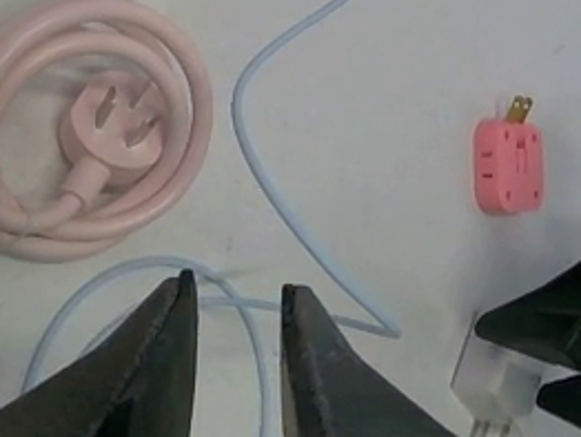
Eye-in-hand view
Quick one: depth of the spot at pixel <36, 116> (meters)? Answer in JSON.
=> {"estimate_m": 0.284}
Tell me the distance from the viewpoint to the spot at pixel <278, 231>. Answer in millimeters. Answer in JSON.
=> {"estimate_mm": 382}
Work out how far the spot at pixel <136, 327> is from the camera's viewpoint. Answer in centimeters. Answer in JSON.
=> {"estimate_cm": 12.0}
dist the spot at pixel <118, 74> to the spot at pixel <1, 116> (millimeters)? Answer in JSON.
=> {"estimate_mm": 52}
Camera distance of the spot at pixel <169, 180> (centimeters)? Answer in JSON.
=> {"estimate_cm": 29.3}
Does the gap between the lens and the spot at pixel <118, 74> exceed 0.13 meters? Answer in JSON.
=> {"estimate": true}
